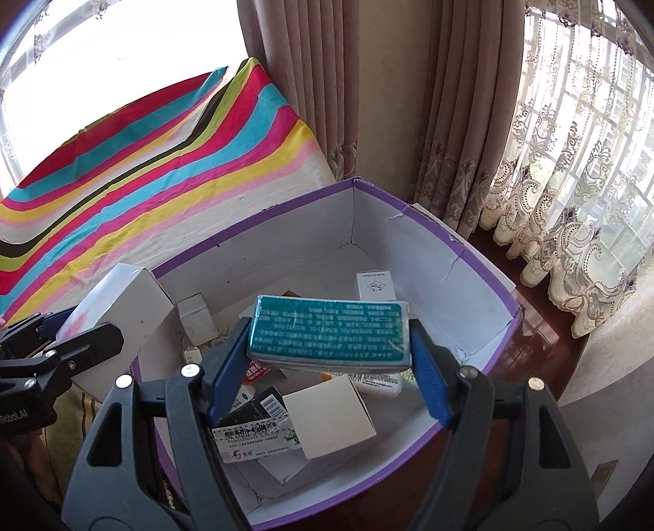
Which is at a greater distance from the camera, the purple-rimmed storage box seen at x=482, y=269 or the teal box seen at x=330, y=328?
purple-rimmed storage box
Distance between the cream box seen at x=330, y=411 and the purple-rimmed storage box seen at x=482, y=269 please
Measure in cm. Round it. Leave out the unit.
19
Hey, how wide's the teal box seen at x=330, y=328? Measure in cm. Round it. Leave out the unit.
3
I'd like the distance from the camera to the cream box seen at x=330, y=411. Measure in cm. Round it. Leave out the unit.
15
